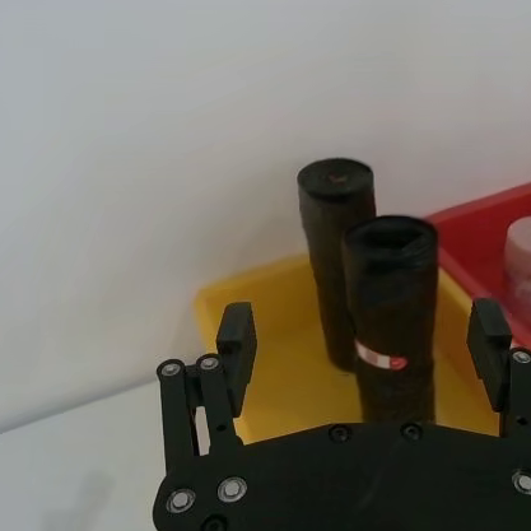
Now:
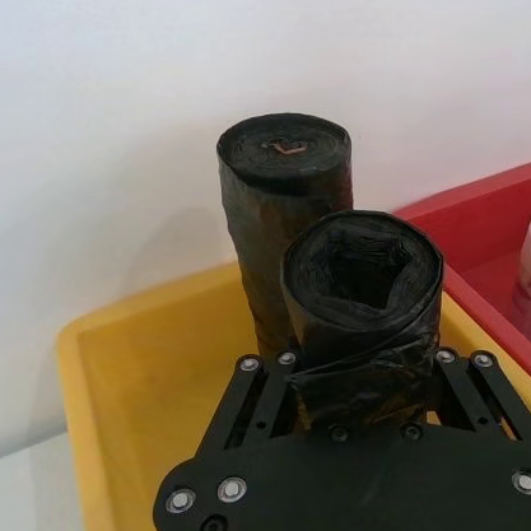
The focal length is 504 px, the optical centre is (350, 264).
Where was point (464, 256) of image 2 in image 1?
[473, 254]
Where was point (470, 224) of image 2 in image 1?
[475, 230]
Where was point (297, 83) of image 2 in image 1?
[346, 135]
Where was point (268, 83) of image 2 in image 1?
[327, 136]
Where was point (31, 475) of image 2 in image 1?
hidden
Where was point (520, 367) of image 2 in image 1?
hidden
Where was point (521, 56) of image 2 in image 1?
[510, 107]
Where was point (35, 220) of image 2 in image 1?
[188, 223]
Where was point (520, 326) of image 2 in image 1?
[507, 302]
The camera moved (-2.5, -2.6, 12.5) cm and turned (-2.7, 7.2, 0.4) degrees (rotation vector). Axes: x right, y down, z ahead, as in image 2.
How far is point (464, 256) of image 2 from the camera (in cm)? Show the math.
Match in image 1: (473, 254)
Lens distortion: small
Corrected for the turn = (473, 254) rotated by (2.7, -7.2, -0.4) degrees = (408, 230)
Parallax in x = 408 - 464 = -56 px
Pixels from centre = 408 - 350 = 58 px
Depth = (focal length * move right - pixels from centre * move ahead) / parallax = (504 * (-2.5) - 58 * 12.5) / (-56) = (-1260 - 725) / (-56) = -1985 / (-56) = 35.4 cm
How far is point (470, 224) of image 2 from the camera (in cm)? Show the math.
Match in image 1: (475, 230)
Lens distortion: small
Corrected for the turn = (475, 230) rotated by (2.7, -7.2, -0.4) degrees = (410, 206)
Parallax in x = 410 - 470 = -60 px
Pixels from centre = 410 - 350 = 60 px
Depth = (focal length * move right - pixels from centre * move ahead) / parallax = (504 * (-2.5) - 60 * 12.5) / (-60) = (-1260 - 750) / (-60) = -2010 / (-60) = 33.5 cm
